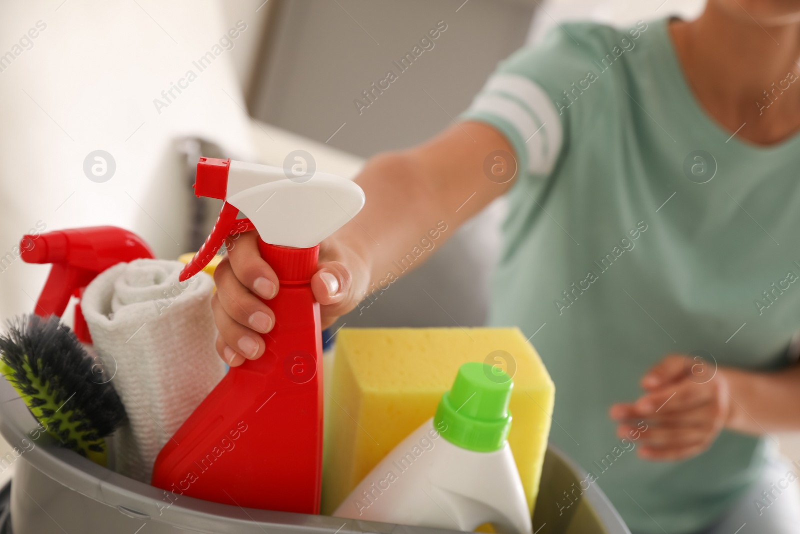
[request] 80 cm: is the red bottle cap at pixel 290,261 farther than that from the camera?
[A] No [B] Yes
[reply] [A] No
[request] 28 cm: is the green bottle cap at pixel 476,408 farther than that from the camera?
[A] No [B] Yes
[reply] [B] Yes
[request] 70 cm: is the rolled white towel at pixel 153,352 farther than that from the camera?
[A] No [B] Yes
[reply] [A] No
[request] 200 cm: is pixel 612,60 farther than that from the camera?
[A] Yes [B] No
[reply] [B] No
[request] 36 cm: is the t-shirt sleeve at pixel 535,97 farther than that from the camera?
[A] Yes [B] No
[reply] [A] Yes
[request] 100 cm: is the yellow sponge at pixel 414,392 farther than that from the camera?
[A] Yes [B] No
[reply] [B] No
